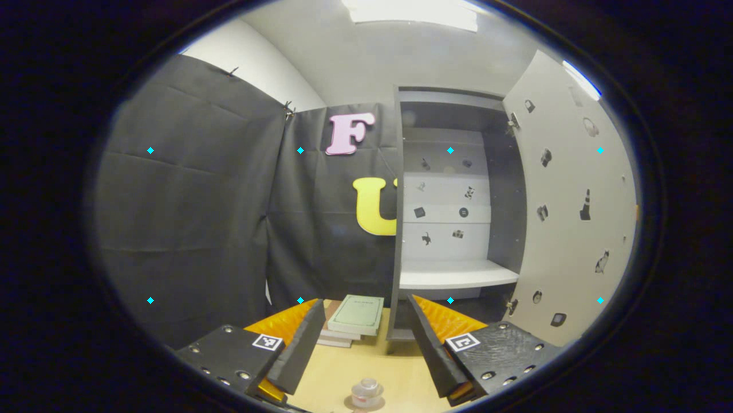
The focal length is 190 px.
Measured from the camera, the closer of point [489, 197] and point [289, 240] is point [489, 197].
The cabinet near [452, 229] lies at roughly 68cm from the camera.
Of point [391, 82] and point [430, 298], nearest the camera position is point [430, 298].
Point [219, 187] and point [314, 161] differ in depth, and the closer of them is point [219, 187].
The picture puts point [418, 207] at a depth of 72cm.
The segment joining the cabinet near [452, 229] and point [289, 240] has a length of 86cm.
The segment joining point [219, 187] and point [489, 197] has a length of 125cm.
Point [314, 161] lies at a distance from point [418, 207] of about 69cm.
